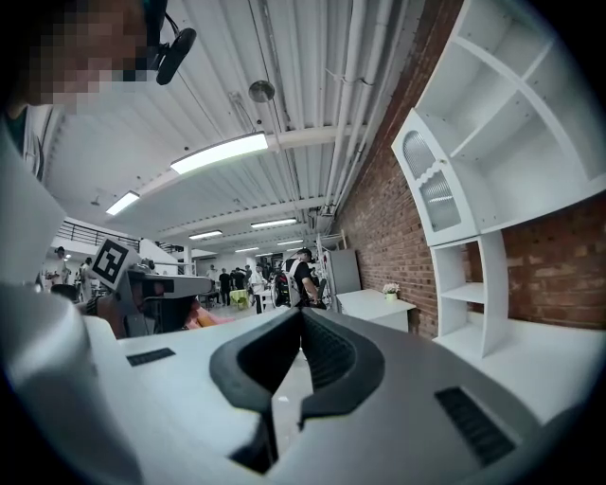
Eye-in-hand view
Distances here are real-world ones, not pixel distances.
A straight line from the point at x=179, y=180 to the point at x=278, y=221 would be 2.30 m long.
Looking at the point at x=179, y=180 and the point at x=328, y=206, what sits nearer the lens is the point at x=179, y=180.
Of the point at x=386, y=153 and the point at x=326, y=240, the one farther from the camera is the point at x=326, y=240.
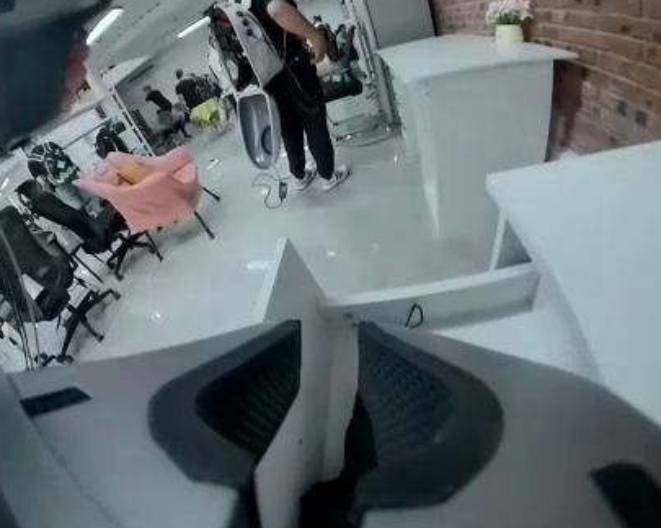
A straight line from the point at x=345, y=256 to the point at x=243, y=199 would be 1.16 m long.
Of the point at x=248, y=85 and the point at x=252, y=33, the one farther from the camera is the point at x=248, y=85.
